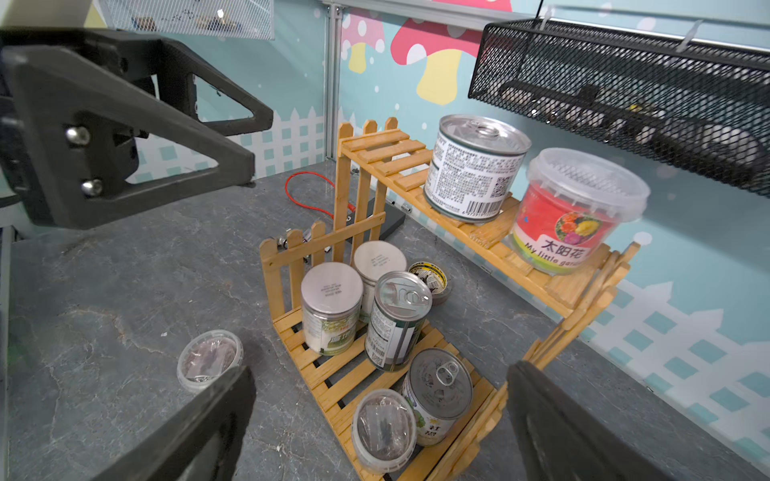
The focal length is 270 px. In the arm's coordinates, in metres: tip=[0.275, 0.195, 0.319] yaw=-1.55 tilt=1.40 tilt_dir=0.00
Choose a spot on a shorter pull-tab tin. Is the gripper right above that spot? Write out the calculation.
Shorter pull-tab tin: pixel (437, 392)
Where the gripper would land: below the picture
Error right in the picture ~ 0.098 m
Error up in the picture ~ 0.102 m
Picture right, in the arm's axes = (cos(yaw), sin(yaw)) = (cos(-1.55), sin(-1.55)) = (0.021, -1.000)
Picture up, in the arm's axes = (-sin(yaw), cos(yaw)) = (1.000, 0.021)
Move = error right * picture right + error up * picture up = 0.098 * (0.021, -1.000) + 0.102 * (1.000, 0.021) = (0.104, -0.096) m
Goal = tip + move = (0.275, 0.195) + (0.104, -0.096) = (0.379, 0.099) m
Length of the move = sqrt(0.104**2 + (-0.096)**2) = 0.142 m
Lined up (within 0.02 m)? 0.142 >= 0.02, so no
